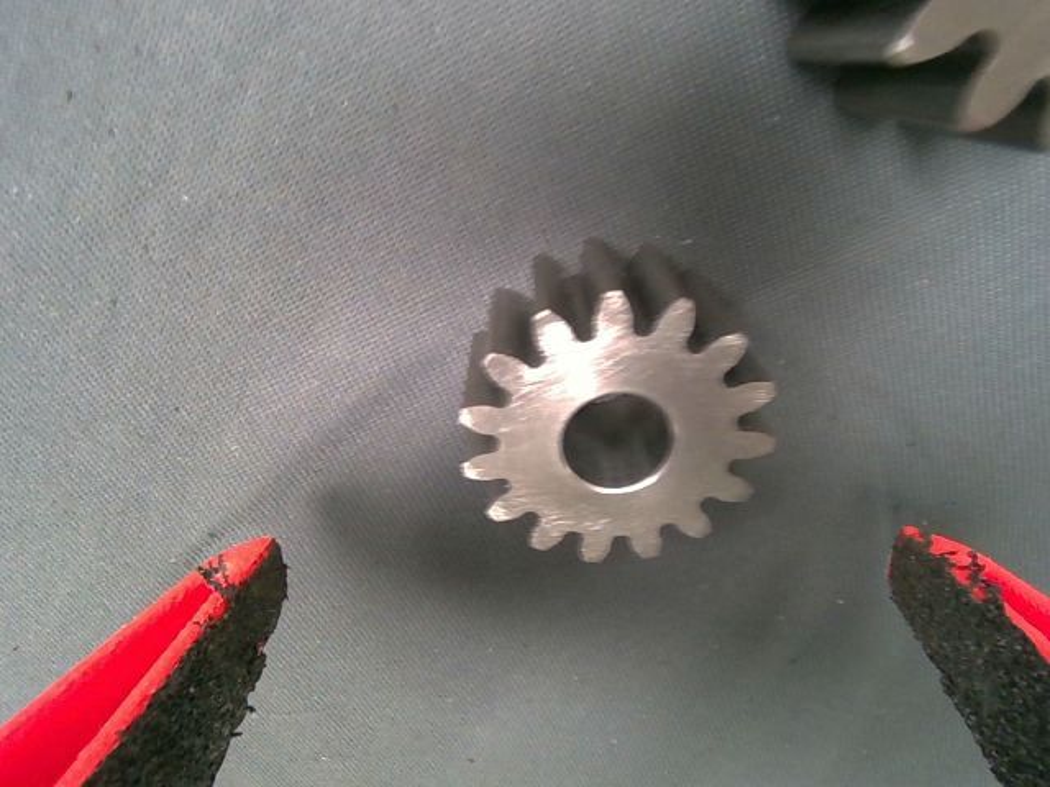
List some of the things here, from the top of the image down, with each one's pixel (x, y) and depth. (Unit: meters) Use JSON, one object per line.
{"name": "silver metal gear", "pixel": [978, 68], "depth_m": 0.059}
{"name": "silver metal gear", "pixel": [635, 358], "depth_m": 0.078}

